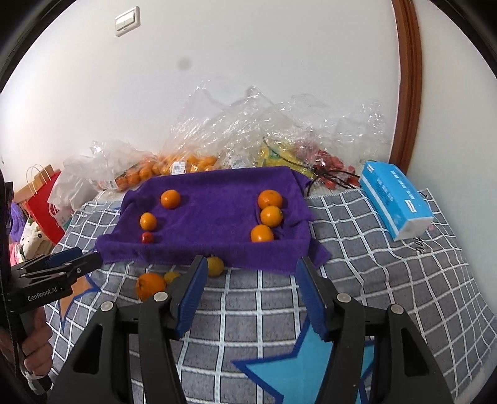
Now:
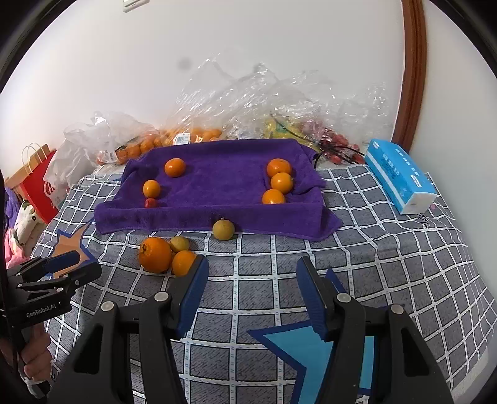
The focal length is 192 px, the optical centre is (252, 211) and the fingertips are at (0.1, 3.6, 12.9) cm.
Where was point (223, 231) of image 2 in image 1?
[212, 267]
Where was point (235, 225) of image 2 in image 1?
[224, 261]
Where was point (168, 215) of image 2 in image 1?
[163, 250]
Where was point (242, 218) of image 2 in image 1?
[230, 255]
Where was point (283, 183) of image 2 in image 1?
[272, 217]
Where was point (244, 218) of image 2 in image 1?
[232, 255]
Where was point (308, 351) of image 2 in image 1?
[286, 382]
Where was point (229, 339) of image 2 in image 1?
[215, 367]
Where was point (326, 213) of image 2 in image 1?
[315, 246]
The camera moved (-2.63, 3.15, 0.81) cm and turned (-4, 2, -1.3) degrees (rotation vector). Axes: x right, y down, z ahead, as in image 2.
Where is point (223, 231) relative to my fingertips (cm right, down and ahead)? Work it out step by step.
Same point in image 1: (212, 267)
Lens distortion: too large to triangulate
Depth ≈ 23.3 cm
Right of the camera = (x − centre x) × depth / focal length = (223 − 252) × 23.3 / 192 = -3.5 cm
Down from the camera = (y − centre y) × depth / focal length = (231 − 211) × 23.3 / 192 = 2.4 cm
From the fingertips = (right, down, depth) − fingertips = (-3.5, 2.4, 23.3) − (0.1, 3.6, 12.9) = (-3.6, -1.2, 10.4) cm
If I closed now, would that point be between the fingertips? no
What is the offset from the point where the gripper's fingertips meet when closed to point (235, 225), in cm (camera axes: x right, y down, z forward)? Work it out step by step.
Same point in image 1: (224, 261)
Lens distortion: too large to triangulate
Depth ≈ 24.8 cm
Right of the camera = (x − centre x) × depth / focal length = (235 − 252) × 24.8 / 192 = -2.2 cm
Down from the camera = (y − centre y) × depth / focal length = (225 − 211) × 24.8 / 192 = 1.8 cm
From the fingertips = (right, down, depth) − fingertips = (-2.2, 1.8, 24.8) − (0.1, 3.6, 12.9) = (-2.3, -1.8, 11.9) cm
If I closed now, would that point be between the fingertips? no
